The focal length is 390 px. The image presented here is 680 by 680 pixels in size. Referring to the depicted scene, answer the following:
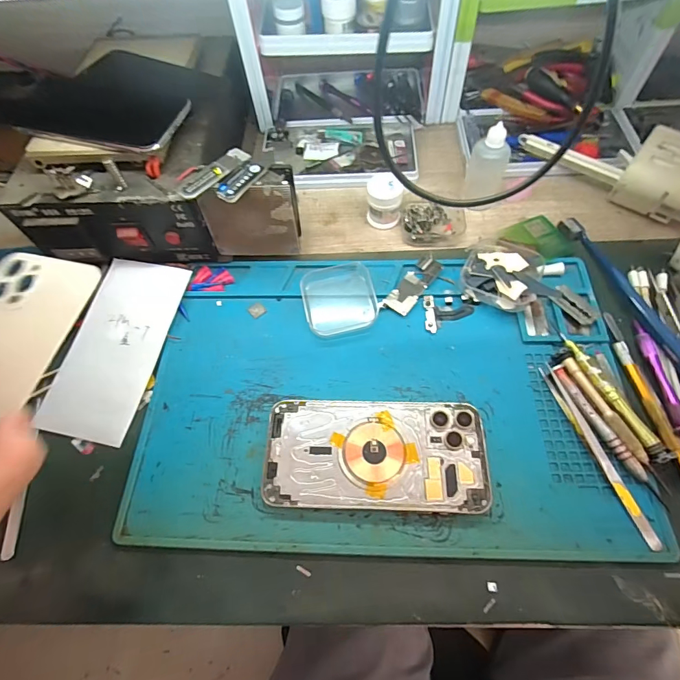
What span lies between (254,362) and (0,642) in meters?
1.065

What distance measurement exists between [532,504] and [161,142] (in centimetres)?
38.7

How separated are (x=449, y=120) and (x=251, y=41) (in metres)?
0.236

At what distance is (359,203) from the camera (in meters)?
0.426

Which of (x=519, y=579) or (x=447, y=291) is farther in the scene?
(x=447, y=291)

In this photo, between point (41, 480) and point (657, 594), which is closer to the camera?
point (657, 594)

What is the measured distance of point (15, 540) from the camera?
28.2cm

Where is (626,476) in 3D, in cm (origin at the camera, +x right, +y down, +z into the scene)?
(20.1, 9.6, 27.6)

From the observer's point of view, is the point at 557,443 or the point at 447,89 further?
the point at 447,89

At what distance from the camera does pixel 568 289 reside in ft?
1.150

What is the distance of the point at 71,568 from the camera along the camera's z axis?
271 mm

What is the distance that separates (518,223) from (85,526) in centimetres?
45.4

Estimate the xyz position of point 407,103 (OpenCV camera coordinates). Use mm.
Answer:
(80, -281, 466)

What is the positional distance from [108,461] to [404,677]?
1.200 ft

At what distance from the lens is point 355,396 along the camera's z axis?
0.316m

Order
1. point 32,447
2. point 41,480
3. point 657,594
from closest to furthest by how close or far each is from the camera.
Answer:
1. point 32,447
2. point 657,594
3. point 41,480

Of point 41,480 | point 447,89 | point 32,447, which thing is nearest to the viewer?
point 32,447

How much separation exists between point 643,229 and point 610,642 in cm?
42.4

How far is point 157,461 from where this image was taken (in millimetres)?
301

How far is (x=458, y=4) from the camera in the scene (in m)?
0.369

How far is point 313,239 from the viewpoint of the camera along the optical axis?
405 millimetres

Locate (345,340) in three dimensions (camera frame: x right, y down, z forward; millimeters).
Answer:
(5, 1, 341)

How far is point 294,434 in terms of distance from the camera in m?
0.297
